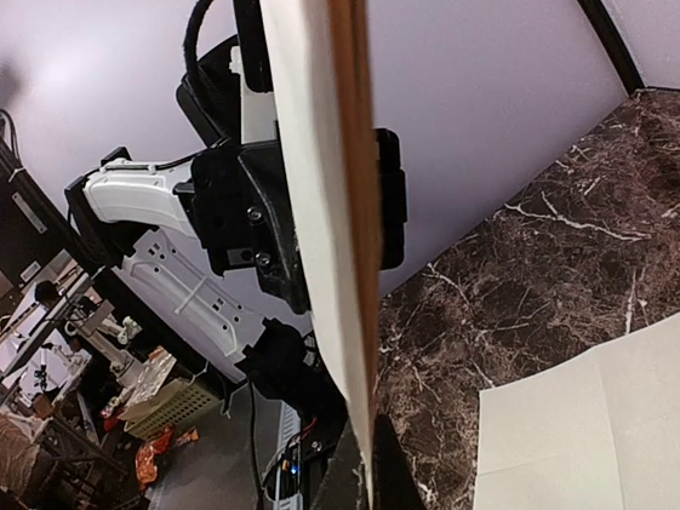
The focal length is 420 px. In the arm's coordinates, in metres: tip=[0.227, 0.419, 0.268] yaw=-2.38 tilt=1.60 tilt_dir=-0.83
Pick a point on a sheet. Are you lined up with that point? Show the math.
Sheet: pixel (649, 422)
Spot straight below the gripper: below the image
Error right in the image ≈ 0.081 m
Error up in the image ≈ 0.100 m
Image right, in the arm's axes = (cos(yaw), sin(yaw)) = (cos(-2.38), sin(-2.38)) = (-0.724, -0.690)
Image up, in the arm's axes = (-sin(yaw), cos(yaw)) = (0.690, -0.724)
Move = error right · image right + error up · image up = 0.081 · (-0.724, -0.690) + 0.100 · (0.690, -0.724) = (0.010, -0.128) m
Target = tip + move = (0.227, 0.419) + (0.010, -0.128) = (0.237, 0.291) m
Distance to move = √(0.010² + (-0.128)²) = 0.128 m
Lined up (within 0.02 m)? 0.128 ≥ 0.02, so no
